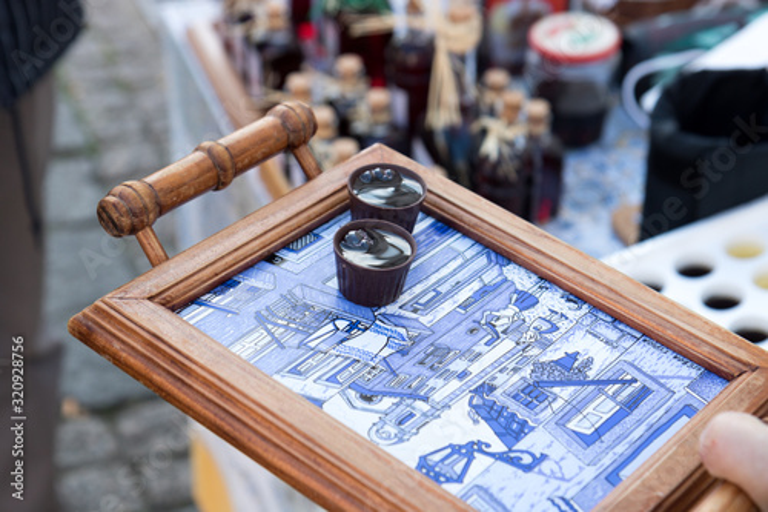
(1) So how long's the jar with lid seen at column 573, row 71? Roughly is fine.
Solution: 4 inches
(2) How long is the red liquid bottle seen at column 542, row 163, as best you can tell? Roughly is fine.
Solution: 4 inches
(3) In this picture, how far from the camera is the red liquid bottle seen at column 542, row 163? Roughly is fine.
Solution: 43 inches
